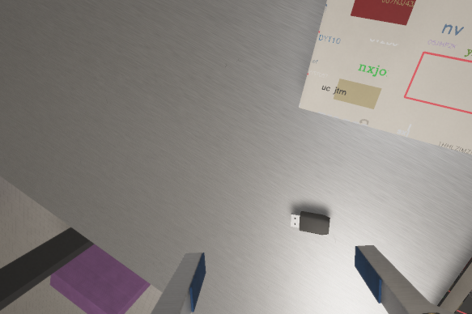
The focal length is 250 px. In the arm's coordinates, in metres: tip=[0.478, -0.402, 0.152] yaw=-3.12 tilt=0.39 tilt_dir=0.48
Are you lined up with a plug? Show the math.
Plug: at (311, 222)
Going straight down, the gripper lands at: (310, 174)
Error right in the image ≈ 0.004 m
Error up in the image ≈ -0.045 m
Image right, in the arm's axes = (cos(yaw), sin(yaw)) = (cos(-3.12), sin(-3.12)) = (-1.000, -0.022)
Image up, in the arm's axes = (-sin(yaw), cos(yaw)) = (0.022, -1.000)
Move = error right × image right + error up × image up = 0.004 × (-1.000, -0.022) + (-0.045) × (0.022, -1.000) = (-0.005, 0.045) m
Target = tip + move = (0.478, -0.402) + (-0.005, 0.045) = (0.473, -0.357) m
Distance to move = √((-0.005)² + 0.045²) = 0.045 m
Lined up (within 0.02 m)? 0.045 ≥ 0.02, so no
